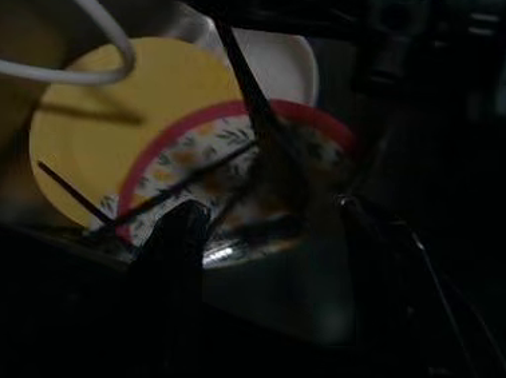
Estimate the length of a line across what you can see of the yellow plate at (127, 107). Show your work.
Physical size ≈ 19.6 cm
Opposite edges: (40, 186), (195, 47)
Size in the image = √((195 - 40)² + (186 - 47)²) = 208 px
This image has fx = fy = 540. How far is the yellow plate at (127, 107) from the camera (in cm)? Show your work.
Distance = focal length × physical size / size in the image = 540 × 19.6 / 208 = 50.9 cm
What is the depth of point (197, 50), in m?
0.536
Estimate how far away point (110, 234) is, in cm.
41.2
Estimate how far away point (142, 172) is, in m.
0.450
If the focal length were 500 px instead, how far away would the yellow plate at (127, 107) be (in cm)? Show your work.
Distance = focal length × physical size / size in the image = 500 × 19.6 / 208 = 47.1 cm
